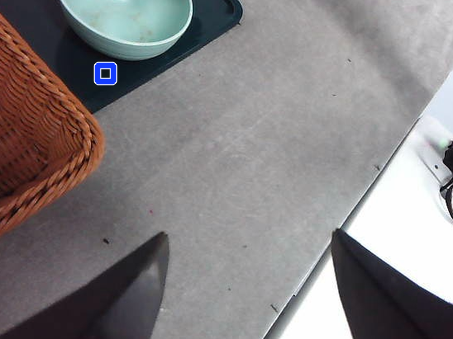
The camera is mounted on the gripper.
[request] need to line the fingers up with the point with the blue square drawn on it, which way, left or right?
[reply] Left.
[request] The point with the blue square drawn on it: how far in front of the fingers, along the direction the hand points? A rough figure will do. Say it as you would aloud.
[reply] Ten inches.
